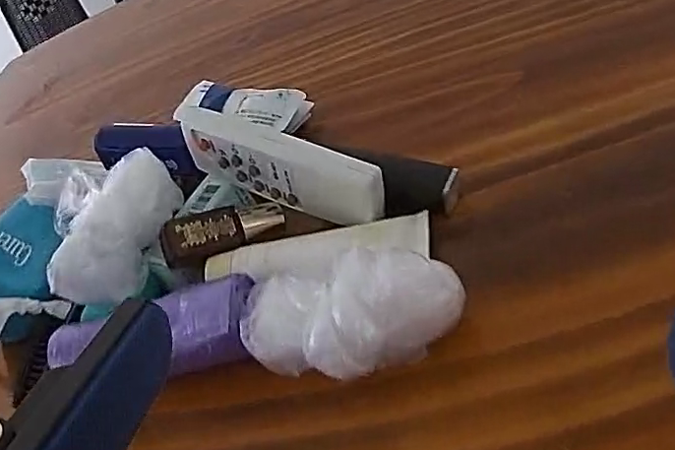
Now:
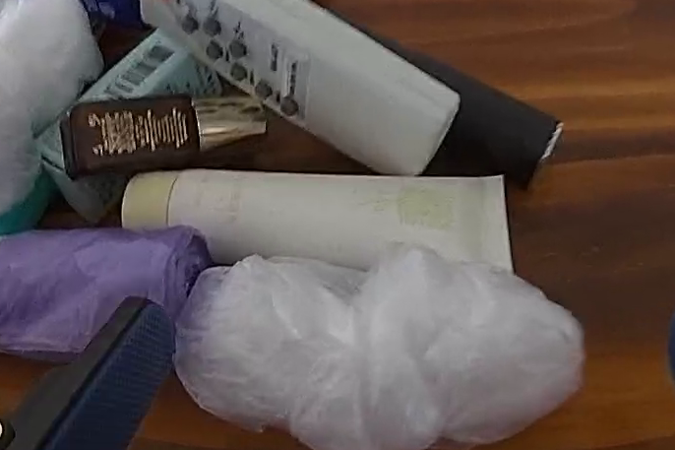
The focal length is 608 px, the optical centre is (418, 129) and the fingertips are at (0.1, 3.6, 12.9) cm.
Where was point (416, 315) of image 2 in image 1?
[355, 279]
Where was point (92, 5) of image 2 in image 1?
[166, 162]
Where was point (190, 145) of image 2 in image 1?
[238, 234]
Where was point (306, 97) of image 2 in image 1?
[298, 191]
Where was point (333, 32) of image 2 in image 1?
[303, 148]
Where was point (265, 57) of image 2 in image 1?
[269, 172]
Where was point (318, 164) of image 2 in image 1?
[314, 230]
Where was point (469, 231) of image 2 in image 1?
[404, 243]
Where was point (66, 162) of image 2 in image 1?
[165, 260]
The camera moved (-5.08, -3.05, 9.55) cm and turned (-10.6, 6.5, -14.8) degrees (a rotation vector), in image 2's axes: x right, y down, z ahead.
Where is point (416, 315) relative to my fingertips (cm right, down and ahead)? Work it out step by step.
In image 1: (355, 279)
Lens distortion: small
Corrected for the turn = (355, 279) rotated by (10.6, -6.5, 14.8) degrees = (265, 137)
Shift in y = 137 - 315 = -178 px
Pixels from centre = 137 - 129 = 8 px
Depth = (focal length * move down - pixels from centre * move ahead) / shift = (608 * (-3.05) - 8 * 9.55) / (-178) = (-1854.4 - 76.4) / (-178) = -1930.8 / (-178) = 10.8 cm
Right of the camera = (x - centre x) * depth / focal length = (416 - 418) * 10.8 / 608 = 0.0 cm
Down from the camera = (y - centre y) * depth / focal length = (315 - 129) * 10.8 / 608 = 3.3 cm
From the fingertips = (right, down, depth) - fingertips = (0.0, 3.3, 10.8) - (0.1, 3.6, 12.9) = (-0.1, -0.3, -2.1) cm
Between the fingers? yes
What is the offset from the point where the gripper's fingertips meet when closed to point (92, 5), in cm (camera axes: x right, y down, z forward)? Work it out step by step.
In image 1: (166, 162)
Lens distortion: too large to triangulate
Depth ~ 19.3 cm
Right of the camera ~ -11.8 cm
Down from the camera ~ -4.5 cm
From the fingertips = (right, down, depth) - fingertips = (-11.8, -4.5, 19.3) - (0.1, 3.6, 12.9) = (-11.9, -8.1, 6.4) cm
Between the fingers? no
